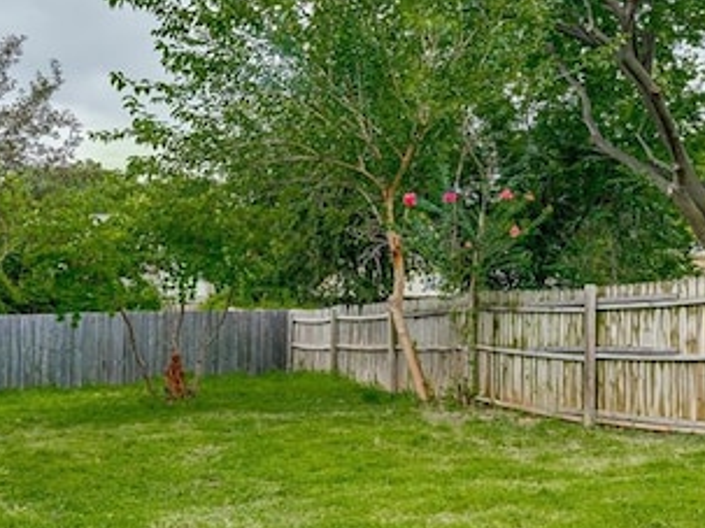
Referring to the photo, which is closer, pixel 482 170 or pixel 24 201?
pixel 24 201

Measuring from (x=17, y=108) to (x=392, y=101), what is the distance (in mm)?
6991

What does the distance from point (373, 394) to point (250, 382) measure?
8.76ft

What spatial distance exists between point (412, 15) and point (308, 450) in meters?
3.58

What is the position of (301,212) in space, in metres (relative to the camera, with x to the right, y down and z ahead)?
(-0.68, -0.67, 10.48)

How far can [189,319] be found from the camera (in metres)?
12.7

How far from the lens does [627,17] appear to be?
8.85 m

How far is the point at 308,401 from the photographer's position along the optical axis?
9.15 meters

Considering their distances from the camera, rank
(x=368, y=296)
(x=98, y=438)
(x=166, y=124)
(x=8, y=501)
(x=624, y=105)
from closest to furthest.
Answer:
(x=8, y=501) < (x=98, y=438) < (x=166, y=124) < (x=624, y=105) < (x=368, y=296)

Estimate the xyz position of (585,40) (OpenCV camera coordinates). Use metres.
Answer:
(2.61, -2.54, 9.40)

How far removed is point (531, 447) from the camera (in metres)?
5.86

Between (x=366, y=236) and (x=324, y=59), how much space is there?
3.74m

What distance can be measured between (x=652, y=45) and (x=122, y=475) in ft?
24.8

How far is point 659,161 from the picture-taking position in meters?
9.89

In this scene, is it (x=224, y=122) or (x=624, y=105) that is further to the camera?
(x=624, y=105)

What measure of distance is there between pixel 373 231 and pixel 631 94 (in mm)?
3525

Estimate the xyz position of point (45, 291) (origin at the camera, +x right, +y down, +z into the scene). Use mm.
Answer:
(-3497, 317, 8934)

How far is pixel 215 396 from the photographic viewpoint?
9.79 m

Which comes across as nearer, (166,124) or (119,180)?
(166,124)

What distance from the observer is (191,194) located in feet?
28.2

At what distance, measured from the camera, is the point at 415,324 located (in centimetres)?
971

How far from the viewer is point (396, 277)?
8.29 m

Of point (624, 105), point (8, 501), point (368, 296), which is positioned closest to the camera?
point (8, 501)
